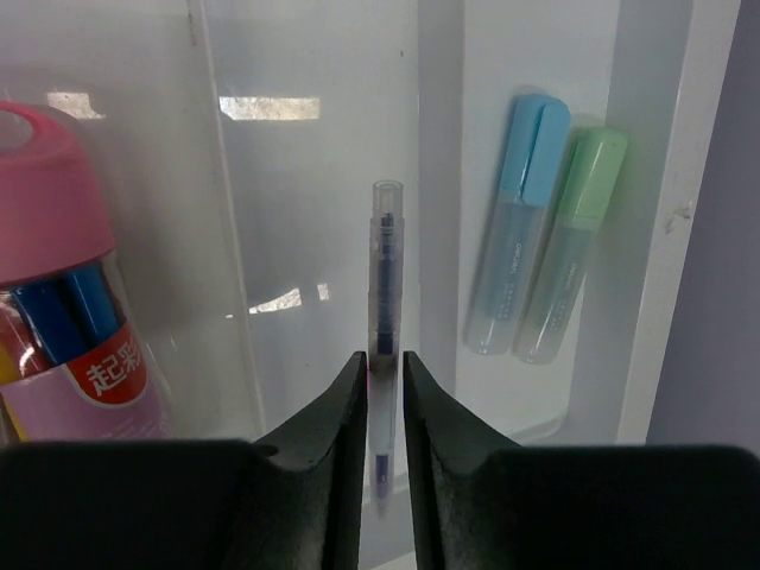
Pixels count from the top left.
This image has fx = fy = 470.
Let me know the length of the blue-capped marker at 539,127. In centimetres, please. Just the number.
11.9
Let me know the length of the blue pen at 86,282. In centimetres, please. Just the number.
2.1
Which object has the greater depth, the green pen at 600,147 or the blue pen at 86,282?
green pen
